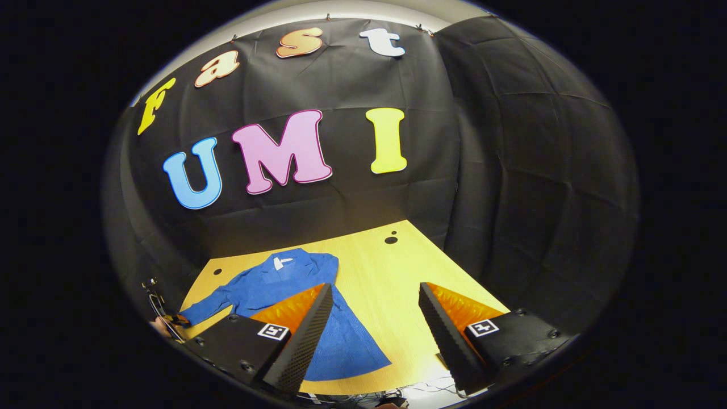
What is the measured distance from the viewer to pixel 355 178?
2.339ft

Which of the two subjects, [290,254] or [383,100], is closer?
[383,100]

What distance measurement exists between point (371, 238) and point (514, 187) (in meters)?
0.676

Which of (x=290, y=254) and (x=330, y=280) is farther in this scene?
(x=290, y=254)

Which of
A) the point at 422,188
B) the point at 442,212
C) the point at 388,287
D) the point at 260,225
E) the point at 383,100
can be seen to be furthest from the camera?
the point at 442,212

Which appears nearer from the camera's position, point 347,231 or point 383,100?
point 383,100

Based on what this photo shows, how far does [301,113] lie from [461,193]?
0.818 meters

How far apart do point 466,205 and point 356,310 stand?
2.412 ft

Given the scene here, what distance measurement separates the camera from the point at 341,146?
0.636m

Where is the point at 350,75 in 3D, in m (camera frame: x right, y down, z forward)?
(-0.058, -0.581, 0.513)

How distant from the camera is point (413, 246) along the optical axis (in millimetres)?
659

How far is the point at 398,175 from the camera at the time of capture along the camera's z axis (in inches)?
29.77

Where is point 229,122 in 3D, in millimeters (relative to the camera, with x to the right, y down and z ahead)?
(-512, -370, 462)

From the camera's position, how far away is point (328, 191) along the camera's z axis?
70.7 centimetres

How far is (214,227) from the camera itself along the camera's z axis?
24.34 inches

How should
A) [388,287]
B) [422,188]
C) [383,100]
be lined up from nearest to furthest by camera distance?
1. [388,287]
2. [383,100]
3. [422,188]

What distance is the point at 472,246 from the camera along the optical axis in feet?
2.713

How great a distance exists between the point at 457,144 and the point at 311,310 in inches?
36.41

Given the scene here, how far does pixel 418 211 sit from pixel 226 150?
0.916 metres

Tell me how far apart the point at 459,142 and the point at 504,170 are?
0.279m

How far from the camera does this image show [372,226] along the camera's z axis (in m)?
0.855

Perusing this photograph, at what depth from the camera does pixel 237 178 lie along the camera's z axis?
57.1cm

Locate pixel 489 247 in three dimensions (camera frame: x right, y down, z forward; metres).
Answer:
(0.628, 0.222, 0.744)
